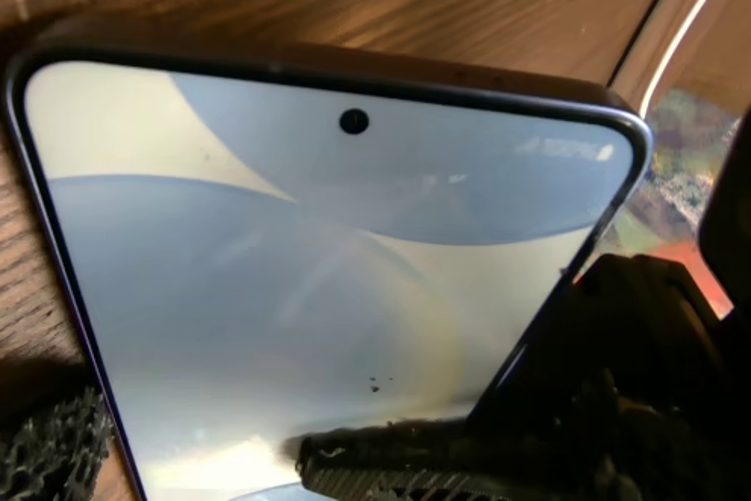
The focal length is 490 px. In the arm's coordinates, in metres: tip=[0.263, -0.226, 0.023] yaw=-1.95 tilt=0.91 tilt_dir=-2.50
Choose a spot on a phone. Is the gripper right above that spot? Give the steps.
Phone: pixel (326, 208)
Going straight down, the gripper lands at: (319, 383)
Gap right in the picture ≈ 0.008 m
Gap up in the picture ≈ 0.042 m
Picture right, in the arm's axes = (cos(yaw), sin(yaw)) = (cos(-1.95), sin(-1.95)) = (-0.370, -0.929)
Picture up, in the arm's axes = (-sin(yaw), cos(yaw)) = (0.929, -0.370)
Move = gap right × picture right + gap up × picture up = 0.008 × (-0.370, -0.929) + 0.042 × (0.929, -0.370) = (0.036, -0.023) m
Target = tip + move = (0.263, -0.226) + (0.036, -0.023) = (0.299, -0.249) m
Distance to move = √(0.036² + (-0.023)²) = 0.043 m
Lined up (within 0.02 m)? 0.043 ≥ 0.02, so no
